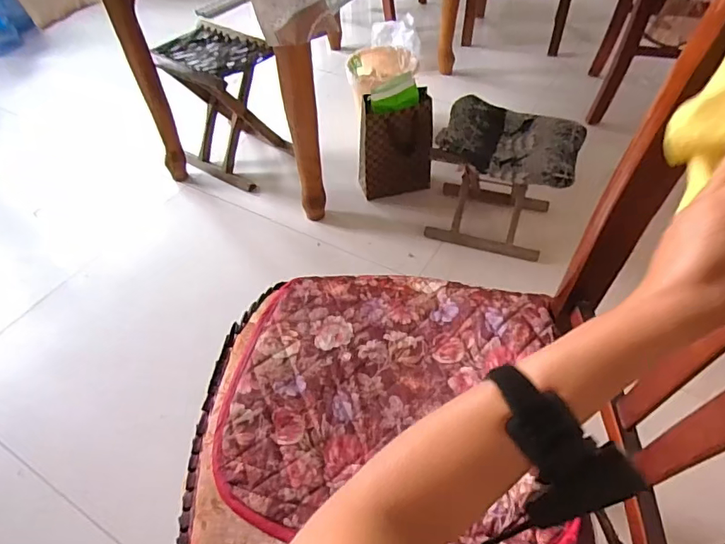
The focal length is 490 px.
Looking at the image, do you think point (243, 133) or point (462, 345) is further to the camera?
point (243, 133)

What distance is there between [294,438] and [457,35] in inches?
68.45

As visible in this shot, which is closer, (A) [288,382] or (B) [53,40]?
(A) [288,382]

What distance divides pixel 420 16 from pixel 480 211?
1.377 meters

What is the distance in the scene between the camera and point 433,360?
61.2 centimetres

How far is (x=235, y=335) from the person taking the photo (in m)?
0.653

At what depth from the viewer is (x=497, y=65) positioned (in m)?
1.842

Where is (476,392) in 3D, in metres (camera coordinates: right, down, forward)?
(0.071, 0.075, 0.307)

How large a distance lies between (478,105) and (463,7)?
0.836 meters

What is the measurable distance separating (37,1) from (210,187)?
0.575 m

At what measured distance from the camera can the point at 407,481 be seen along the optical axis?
0.905 ft

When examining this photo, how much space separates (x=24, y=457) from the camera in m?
0.955

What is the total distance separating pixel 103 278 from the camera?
1254 mm

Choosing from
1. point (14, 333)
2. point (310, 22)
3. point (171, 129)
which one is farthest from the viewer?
point (171, 129)

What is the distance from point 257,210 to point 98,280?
0.444 meters

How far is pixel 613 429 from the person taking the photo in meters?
0.492

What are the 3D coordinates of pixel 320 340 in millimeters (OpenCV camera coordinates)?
(-54, 88, 632)

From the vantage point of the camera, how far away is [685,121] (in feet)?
1.196

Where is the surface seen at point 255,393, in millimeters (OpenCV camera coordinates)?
(-126, 143, 581)

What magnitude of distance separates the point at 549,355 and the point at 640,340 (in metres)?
0.050

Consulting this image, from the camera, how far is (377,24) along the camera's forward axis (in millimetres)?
2030

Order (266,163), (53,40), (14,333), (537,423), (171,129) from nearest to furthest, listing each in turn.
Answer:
(537,423) < (14,333) < (171,129) < (266,163) < (53,40)
